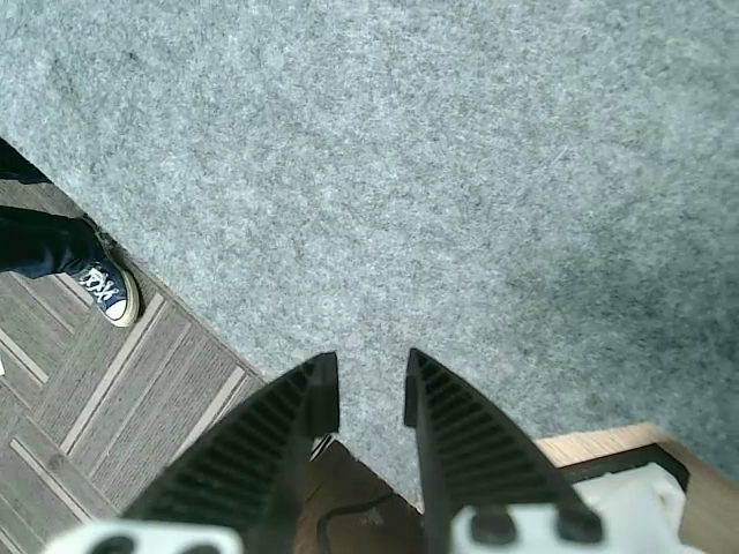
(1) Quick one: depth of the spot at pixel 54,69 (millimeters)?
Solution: 263 mm.
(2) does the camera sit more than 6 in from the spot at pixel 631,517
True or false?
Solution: True.
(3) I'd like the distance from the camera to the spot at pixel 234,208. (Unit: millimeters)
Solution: 239 mm.
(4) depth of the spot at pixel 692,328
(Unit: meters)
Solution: 0.185 m.
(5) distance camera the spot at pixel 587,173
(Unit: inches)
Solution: 7.6 in.
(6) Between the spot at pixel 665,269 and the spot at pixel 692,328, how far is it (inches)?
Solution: 0.9 in.
